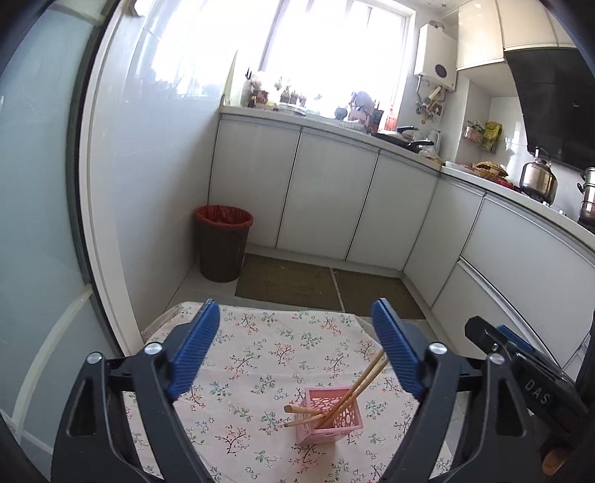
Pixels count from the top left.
Q: Tell me the distance from the camera to the point at (x=323, y=88).
A: 1.39 m
Q: Tell me the distance from the camera to the point at (x=328, y=297).
A: 1.10 m
Q: Tell me the distance from the camera to the point at (x=151, y=339).
A: 0.38 m
Q: Tell me the distance from the camera to the point at (x=394, y=131).
A: 1.25 m
Q: Tell me the distance from the camera to the point at (x=319, y=280).
A: 1.21 m
Q: Tell me the distance from the camera to the point at (x=375, y=278).
A: 1.34 m
